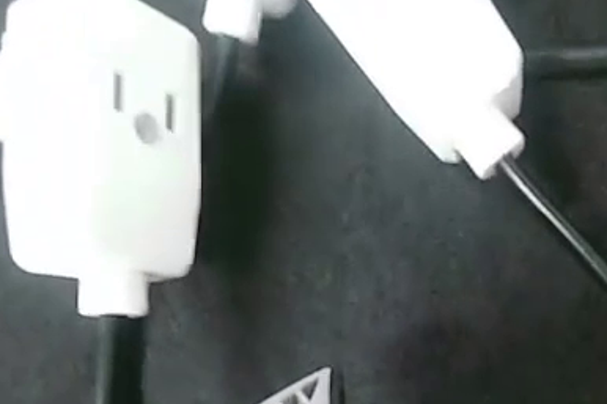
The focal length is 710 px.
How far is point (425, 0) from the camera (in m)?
0.114
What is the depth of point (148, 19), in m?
0.128
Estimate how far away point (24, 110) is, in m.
0.119
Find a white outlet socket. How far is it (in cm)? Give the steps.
Location: (99, 148)
Edge pixels: (20, 265), (172, 19)
Apparent size = sqrt((172 - 20)^2 + (265 - 19)^2) = 289 px
Physical size ≈ 5.2 cm
Distance from the camera = focal length * physical size / apparent size = 710 * 5.2 / 289 = 12.8 cm
